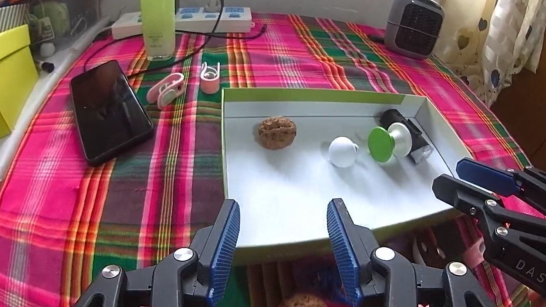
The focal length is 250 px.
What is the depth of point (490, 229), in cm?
9.6
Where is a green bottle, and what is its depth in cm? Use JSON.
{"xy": [157, 5], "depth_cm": 25.5}
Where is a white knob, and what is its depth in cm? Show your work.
Pixel: (342, 151)
Edge pixels: (335, 166), (349, 139)
Apparent span = sqrt((349 - 335)^2 + (166 - 139)^2) = 30 px
True span: about 2.6 cm
Distance from the camera = focal length * true span / apparent span = 250 * 2.6 / 30 = 21.7 cm
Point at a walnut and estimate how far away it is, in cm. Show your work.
Pixel: (277, 132)
Edge pixels: (255, 133), (296, 133)
Apparent span = 296 - 255 = 41 px
True span: about 3.5 cm
Distance from the camera = focal length * true span / apparent span = 250 * 3.5 / 41 = 21.3 cm
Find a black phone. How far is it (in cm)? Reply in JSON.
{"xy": [109, 109], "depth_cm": 21.5}
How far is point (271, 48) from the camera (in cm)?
36.7
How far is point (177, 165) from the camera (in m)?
0.20
